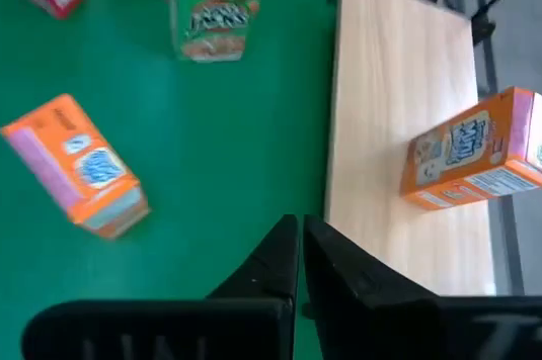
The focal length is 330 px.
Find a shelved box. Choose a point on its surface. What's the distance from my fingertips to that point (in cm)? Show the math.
Where the fingertips would meet: at (306, 233), depth ≈ 10.9 cm
Shelved box: at (481, 148), depth ≈ 25.9 cm
Forward = object depth - fingertip depth = 25.9 - 10.9 = 15.0 cm
Right of the fingertips ≈ 15.3 cm
Down from the fingertips ≈ -4.1 cm
Straight-line distance = √(forward² + right² + down²) = √(15.0² + 15.3² + (-4.1)²) = 21.8 cm
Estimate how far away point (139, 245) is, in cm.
29.9
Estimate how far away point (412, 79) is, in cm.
39.4
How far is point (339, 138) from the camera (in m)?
0.342
